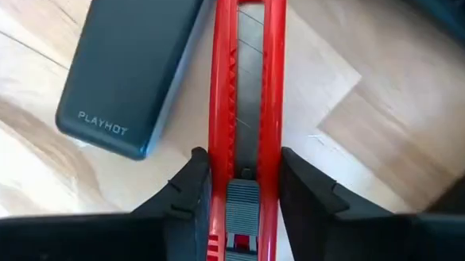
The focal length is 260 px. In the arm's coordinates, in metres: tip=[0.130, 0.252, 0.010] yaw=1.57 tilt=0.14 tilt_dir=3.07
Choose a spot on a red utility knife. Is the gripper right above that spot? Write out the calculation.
Red utility knife: pixel (248, 94)
Going straight down, the gripper lands at: (251, 162)
Offset right in the picture ≈ -0.002 m
Offset up in the picture ≈ 0.028 m
Picture right, in the arm's axes = (cos(yaw), sin(yaw)) = (cos(1.57), sin(1.57)) = (0.001, 1.000)
Picture up, in the arm's axes = (-sin(yaw), cos(yaw)) = (-1.000, 0.001)
Move = offset right * picture right + offset up * picture up = -0.002 * (0.001, 1.000) + 0.028 * (-1.000, 0.001) = (-0.028, -0.002) m
New position = tip + move = (0.130, 0.252) + (-0.028, -0.002) = (0.102, 0.250) m
Distance to move = sqrt((-0.028)^2 + (-0.002)^2) = 0.028 m
Lined up (within 0.02 m)? 0.028 >= 0.02, so no
